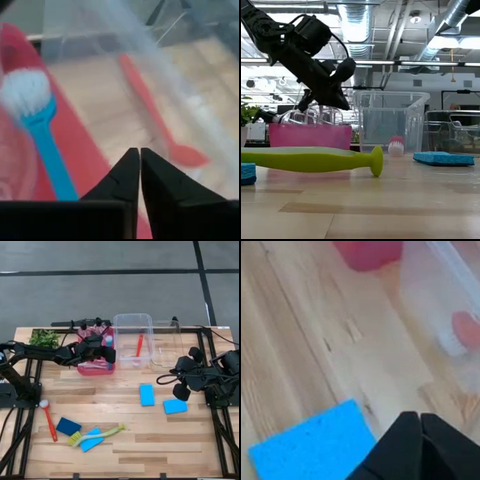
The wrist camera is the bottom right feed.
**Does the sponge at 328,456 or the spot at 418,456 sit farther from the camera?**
The sponge at 328,456 is farther.

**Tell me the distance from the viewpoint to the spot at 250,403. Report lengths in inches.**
The camera is 15.5 inches from the spot at 250,403.

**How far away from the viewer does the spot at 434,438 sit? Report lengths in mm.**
89 millimeters, roughly.

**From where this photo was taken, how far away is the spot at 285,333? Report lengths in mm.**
I'd say 425 millimeters.

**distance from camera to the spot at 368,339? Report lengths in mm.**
Its depth is about 427 millimeters.

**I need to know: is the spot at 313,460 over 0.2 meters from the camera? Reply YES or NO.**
YES

